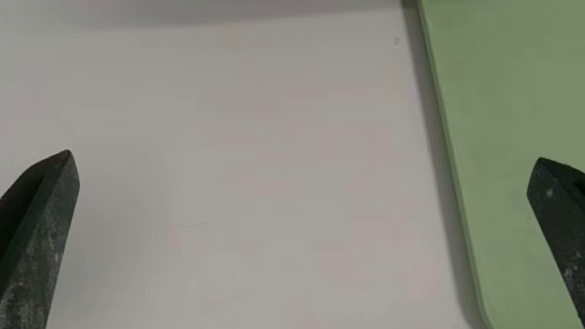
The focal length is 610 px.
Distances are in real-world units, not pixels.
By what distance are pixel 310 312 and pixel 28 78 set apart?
0.218 m

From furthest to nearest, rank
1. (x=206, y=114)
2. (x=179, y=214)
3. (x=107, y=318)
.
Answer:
(x=206, y=114) → (x=179, y=214) → (x=107, y=318)

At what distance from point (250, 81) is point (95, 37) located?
0.101 metres

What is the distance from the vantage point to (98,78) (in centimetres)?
36.5

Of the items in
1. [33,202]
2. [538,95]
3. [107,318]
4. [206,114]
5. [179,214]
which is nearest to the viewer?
[33,202]

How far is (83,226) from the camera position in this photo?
0.334 m

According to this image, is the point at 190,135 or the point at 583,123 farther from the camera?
the point at 583,123

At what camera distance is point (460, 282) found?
0.344m

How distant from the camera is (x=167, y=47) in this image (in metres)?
0.376

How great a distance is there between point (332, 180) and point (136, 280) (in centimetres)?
12.5

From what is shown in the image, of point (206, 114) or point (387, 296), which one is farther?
point (206, 114)

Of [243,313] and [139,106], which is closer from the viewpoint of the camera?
[243,313]

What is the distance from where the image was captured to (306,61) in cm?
38.2

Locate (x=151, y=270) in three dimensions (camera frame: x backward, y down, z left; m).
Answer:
(-0.329, 0.059, 0.078)

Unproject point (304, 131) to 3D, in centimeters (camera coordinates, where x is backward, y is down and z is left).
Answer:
(-36.6, -2.0, -0.6)

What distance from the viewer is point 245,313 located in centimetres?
32.7

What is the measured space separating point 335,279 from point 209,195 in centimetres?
8.6

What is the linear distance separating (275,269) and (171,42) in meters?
0.155

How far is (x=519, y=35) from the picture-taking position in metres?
0.401

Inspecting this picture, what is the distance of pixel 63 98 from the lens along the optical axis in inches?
14.11

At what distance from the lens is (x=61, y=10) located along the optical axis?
0.378 metres

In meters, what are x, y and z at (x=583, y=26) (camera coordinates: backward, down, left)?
(-0.409, -0.089, -0.188)

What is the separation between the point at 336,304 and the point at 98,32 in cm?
22.0
